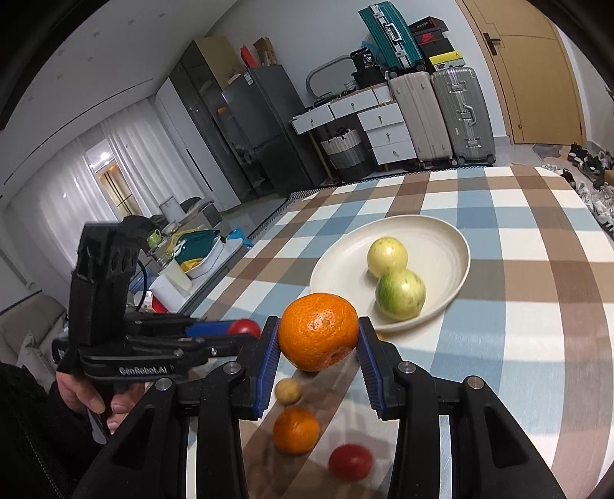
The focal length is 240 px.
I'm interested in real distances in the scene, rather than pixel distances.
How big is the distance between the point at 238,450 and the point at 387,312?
0.590 ft

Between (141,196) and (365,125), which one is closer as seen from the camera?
(365,125)

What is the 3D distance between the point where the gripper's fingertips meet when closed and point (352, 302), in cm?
15.1

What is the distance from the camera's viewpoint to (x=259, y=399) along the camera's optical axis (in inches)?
2.64

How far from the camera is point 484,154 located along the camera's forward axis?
4.047 feet

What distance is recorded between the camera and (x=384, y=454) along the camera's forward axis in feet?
0.430

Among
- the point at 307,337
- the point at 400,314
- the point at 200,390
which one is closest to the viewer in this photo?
the point at 200,390

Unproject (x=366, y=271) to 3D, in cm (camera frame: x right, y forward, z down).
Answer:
(6.3, 30.5, 0.6)

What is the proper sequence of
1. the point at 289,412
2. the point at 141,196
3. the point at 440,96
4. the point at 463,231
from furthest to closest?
the point at 141,196, the point at 440,96, the point at 463,231, the point at 289,412

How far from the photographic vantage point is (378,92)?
1369 mm

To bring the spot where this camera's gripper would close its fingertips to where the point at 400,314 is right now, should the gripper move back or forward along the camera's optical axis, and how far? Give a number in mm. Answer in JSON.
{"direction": "forward", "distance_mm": 67}

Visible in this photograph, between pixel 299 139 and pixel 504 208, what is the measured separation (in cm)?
214.0

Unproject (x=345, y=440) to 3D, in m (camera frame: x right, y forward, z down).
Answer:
(0.022, 0.154, 0.142)

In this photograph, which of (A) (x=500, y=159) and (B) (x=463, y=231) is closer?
(B) (x=463, y=231)

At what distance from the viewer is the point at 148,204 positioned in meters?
2.691

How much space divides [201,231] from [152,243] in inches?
29.84

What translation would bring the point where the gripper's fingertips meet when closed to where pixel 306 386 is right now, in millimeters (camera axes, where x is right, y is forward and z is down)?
(-13, 83, 82)

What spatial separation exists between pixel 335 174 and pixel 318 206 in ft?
5.907

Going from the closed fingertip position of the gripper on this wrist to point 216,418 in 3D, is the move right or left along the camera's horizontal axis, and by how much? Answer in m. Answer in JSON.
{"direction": "left", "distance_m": 0.030}

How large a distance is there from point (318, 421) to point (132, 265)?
218 millimetres

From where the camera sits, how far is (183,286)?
2.391 feet

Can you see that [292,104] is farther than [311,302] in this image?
Yes

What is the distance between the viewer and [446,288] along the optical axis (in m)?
0.225

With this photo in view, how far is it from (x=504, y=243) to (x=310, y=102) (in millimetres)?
2510

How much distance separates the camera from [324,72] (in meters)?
1.703

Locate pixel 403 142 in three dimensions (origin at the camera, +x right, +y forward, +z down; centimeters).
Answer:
(65.8, 156.1, -95.9)

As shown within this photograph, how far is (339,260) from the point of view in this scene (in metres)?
0.336
